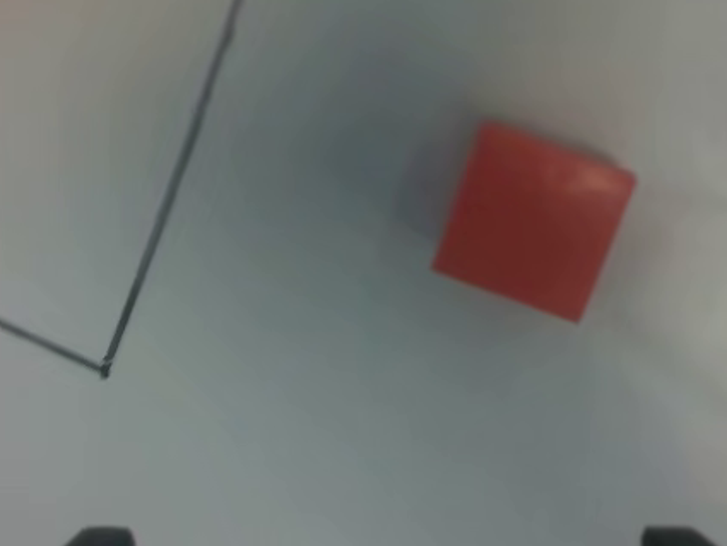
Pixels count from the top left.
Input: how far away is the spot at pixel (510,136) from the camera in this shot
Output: The spot at pixel (510,136) sits about 25.8 cm away.
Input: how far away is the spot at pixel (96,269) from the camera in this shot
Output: The spot at pixel (96,269) sits about 31.5 cm away.
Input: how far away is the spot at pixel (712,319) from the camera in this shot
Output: The spot at pixel (712,319) sits about 29.0 cm away.
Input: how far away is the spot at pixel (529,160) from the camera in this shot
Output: The spot at pixel (529,160) sits about 25.7 cm away.
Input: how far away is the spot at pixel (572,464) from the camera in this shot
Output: The spot at pixel (572,464) sits about 30.5 cm away.
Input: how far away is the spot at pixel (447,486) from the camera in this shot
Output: The spot at pixel (447,486) sits about 31.3 cm away.
